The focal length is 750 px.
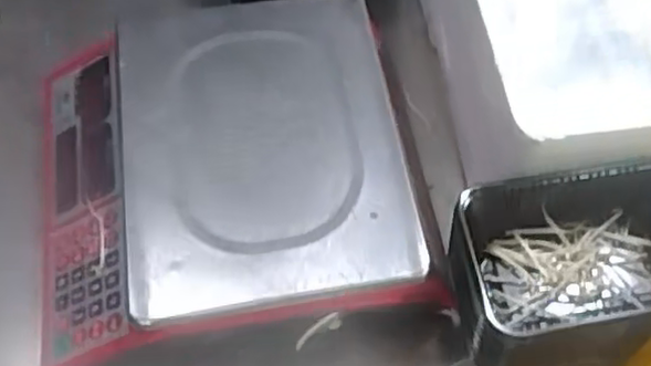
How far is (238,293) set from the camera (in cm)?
55.3

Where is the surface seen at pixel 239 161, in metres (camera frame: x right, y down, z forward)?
(-0.068, -0.016, 0.606)

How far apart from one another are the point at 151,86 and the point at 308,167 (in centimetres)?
15.6

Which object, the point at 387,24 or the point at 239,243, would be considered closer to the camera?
the point at 239,243

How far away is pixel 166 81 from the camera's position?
647mm

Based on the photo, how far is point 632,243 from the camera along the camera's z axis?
0.576 metres

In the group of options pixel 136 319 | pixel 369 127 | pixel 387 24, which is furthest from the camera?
pixel 387 24

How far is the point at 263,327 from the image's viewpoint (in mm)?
656

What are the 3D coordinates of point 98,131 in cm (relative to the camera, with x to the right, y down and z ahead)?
(-20.3, -4.6, 70.2)

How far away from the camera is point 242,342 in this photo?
0.649 m

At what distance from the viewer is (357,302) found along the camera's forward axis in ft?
1.856

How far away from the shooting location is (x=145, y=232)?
58.2 centimetres

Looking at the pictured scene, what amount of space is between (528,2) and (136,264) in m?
0.470

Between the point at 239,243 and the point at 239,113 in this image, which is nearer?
the point at 239,243

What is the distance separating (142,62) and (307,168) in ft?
0.585

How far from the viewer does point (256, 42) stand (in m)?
0.680

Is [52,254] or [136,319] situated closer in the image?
[136,319]

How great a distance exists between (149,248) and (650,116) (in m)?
0.383

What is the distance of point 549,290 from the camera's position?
0.563 metres

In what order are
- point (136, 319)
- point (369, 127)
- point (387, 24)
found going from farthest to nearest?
point (387, 24) → point (369, 127) → point (136, 319)

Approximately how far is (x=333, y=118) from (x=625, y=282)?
265 mm

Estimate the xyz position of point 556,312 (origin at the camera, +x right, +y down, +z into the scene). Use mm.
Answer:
(176, 99, 557)

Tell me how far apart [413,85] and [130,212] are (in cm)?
41.1
